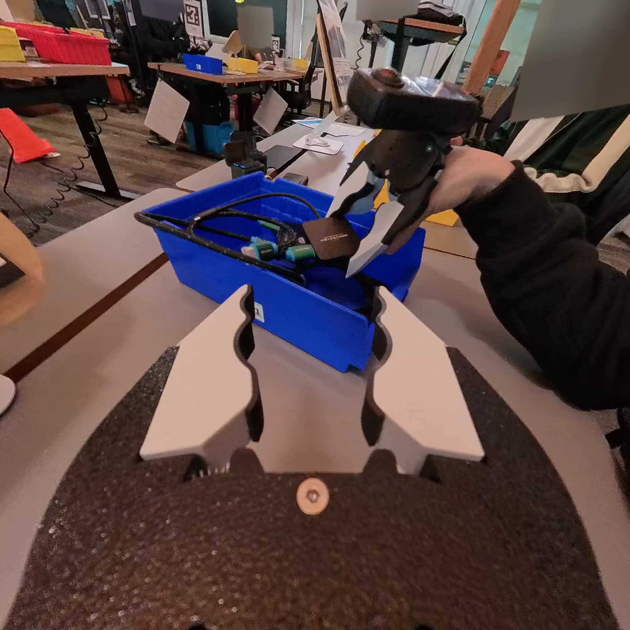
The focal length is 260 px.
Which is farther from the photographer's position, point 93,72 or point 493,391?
point 93,72

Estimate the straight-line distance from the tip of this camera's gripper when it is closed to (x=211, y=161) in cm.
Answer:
332.5

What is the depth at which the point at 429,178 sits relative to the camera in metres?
0.242

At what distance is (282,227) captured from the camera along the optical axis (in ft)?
1.279

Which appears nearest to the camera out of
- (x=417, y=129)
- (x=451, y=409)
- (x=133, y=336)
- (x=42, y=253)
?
(x=451, y=409)

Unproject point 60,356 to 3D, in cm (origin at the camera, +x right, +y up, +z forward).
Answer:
(-26.2, -4.3, 27.1)

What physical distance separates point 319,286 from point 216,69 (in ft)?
10.323

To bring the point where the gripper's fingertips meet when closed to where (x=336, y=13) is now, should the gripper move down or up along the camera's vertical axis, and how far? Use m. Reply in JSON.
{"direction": "up", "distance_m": 0.975}

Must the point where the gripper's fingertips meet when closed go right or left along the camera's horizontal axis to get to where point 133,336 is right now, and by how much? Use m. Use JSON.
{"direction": "left", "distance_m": 0.206}

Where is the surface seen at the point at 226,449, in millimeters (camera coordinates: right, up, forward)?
(-22, -34, 66)

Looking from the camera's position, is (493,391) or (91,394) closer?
(493,391)

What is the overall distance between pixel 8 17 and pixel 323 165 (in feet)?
6.302

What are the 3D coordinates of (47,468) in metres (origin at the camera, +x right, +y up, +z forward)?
(-0.207, -0.119, 0.205)

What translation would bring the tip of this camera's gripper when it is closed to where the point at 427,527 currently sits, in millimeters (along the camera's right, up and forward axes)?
(20, -51, -107)

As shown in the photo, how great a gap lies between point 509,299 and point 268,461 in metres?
0.293

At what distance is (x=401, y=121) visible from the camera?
199 millimetres

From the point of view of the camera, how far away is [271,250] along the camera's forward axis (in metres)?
0.303

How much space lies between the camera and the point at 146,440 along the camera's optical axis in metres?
0.063

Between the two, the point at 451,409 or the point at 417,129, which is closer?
the point at 451,409

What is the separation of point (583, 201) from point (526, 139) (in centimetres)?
34.2

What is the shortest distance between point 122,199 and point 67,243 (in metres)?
2.078

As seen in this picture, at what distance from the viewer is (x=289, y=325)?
0.291 meters

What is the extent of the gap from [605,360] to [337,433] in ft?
0.897

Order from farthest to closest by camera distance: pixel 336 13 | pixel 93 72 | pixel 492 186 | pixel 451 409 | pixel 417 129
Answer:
pixel 93 72 > pixel 336 13 > pixel 492 186 > pixel 417 129 > pixel 451 409

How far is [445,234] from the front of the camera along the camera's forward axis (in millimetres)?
599

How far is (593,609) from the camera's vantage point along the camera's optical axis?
0.134 ft

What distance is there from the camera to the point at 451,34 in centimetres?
191.0
